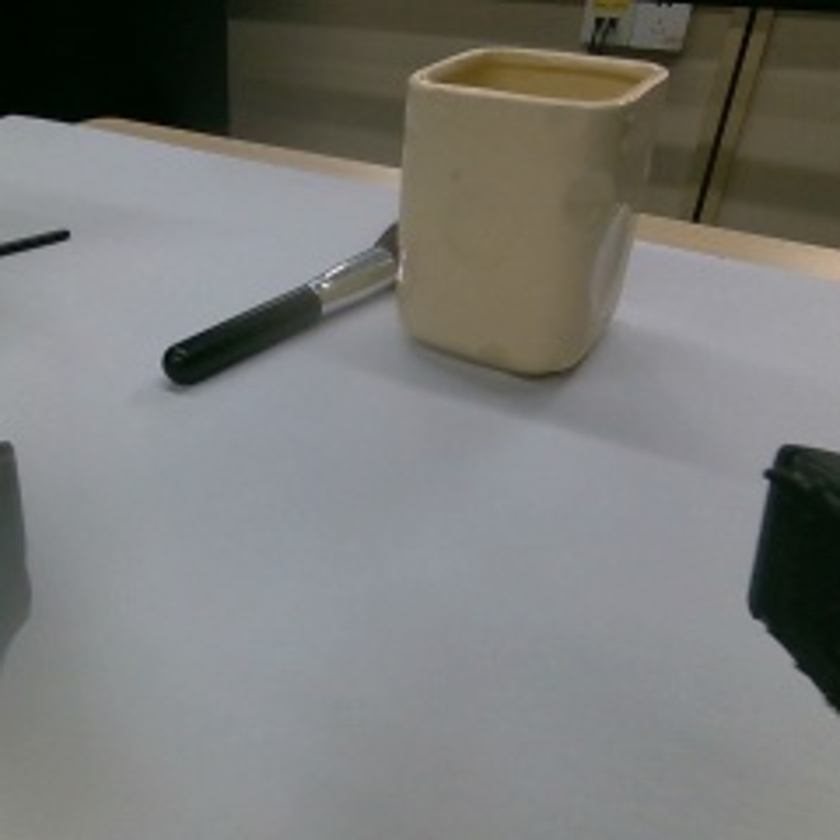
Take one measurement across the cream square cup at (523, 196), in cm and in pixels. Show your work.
Real size: about 13.4 cm
Edges: (505, 368), (540, 51)
Size in the image = sqrt((540 - 505)^2 + (368 - 51)^2) = 319 px
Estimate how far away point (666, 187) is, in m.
1.433
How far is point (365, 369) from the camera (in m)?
0.322
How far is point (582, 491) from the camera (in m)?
0.255
